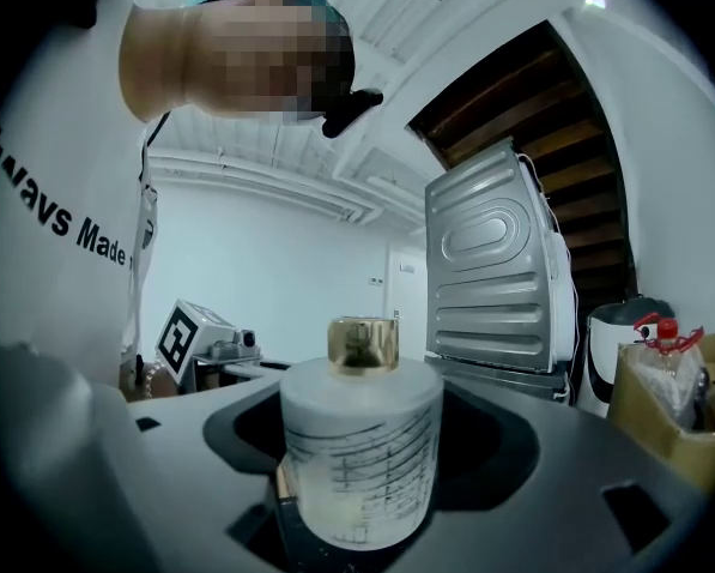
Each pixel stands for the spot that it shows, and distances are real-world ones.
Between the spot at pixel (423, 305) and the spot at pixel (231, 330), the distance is 2.8 meters.
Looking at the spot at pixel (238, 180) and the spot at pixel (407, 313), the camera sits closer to the spot at pixel (238, 180).
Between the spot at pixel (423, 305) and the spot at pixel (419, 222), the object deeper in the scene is the spot at pixel (423, 305).
